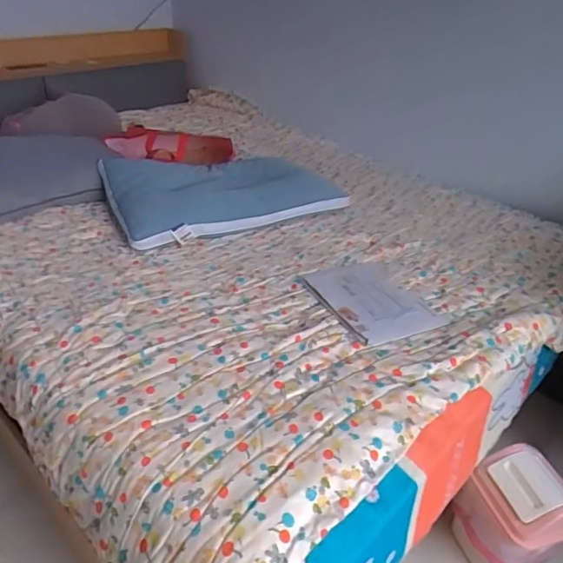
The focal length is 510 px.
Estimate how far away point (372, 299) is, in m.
1.21
